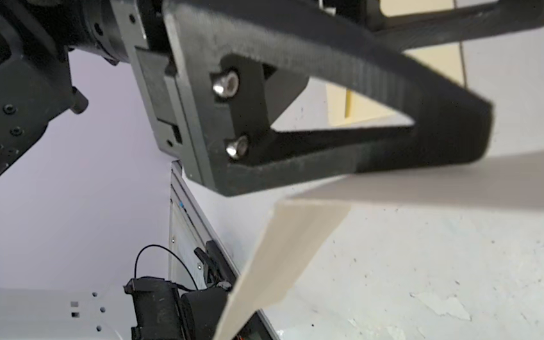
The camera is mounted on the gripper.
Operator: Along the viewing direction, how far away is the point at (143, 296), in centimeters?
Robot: 46.6 cm
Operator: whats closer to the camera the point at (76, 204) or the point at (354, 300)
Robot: the point at (354, 300)
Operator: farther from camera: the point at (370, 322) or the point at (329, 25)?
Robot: the point at (370, 322)
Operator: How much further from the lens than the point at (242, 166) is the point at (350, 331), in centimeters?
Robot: 21.3 cm
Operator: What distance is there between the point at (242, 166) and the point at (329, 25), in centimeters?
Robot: 4.8 cm
